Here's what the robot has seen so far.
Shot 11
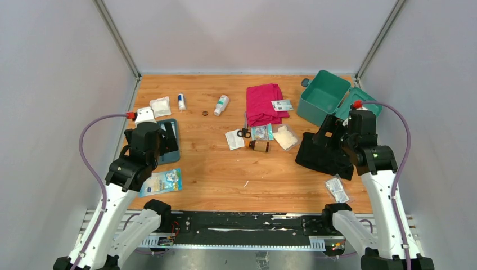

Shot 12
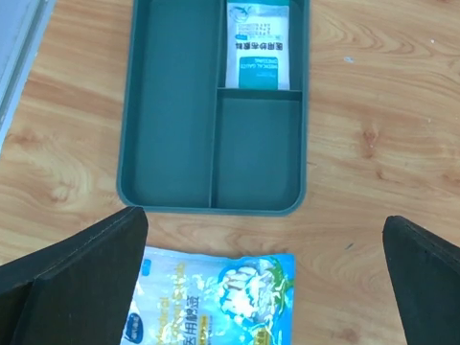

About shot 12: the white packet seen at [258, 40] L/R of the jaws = left
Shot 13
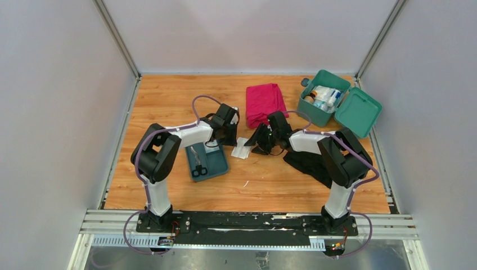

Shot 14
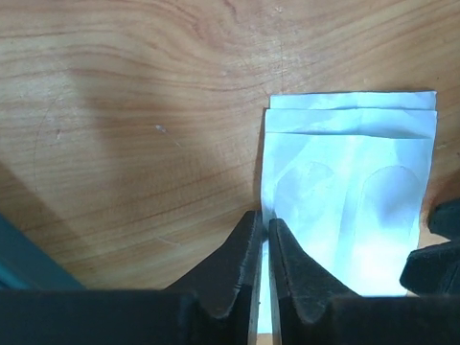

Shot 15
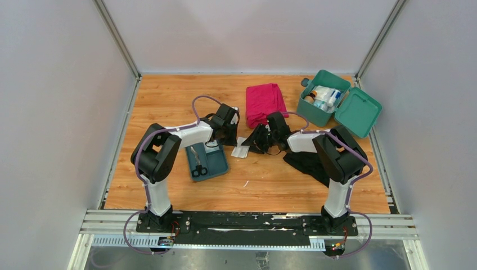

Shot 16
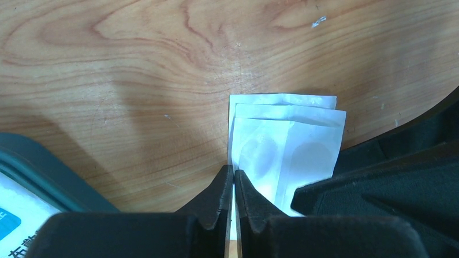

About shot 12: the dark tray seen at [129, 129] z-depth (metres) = 0.359
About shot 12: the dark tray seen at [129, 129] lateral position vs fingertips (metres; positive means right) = -0.120
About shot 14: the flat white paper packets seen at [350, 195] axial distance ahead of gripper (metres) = 0.010
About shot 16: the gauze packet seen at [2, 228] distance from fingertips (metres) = 0.112
